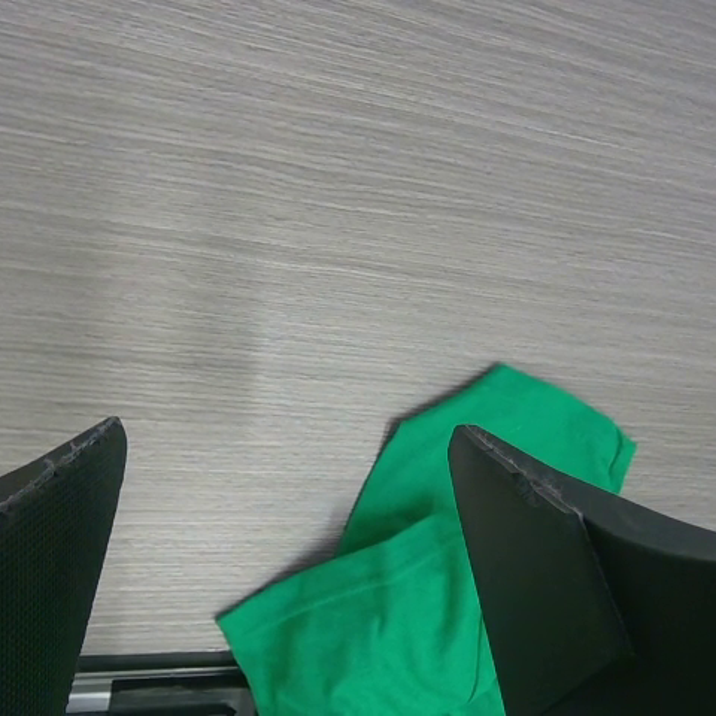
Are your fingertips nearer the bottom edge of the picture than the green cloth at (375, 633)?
No
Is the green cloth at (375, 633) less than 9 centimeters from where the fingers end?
No
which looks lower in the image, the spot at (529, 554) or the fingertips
The spot at (529, 554)
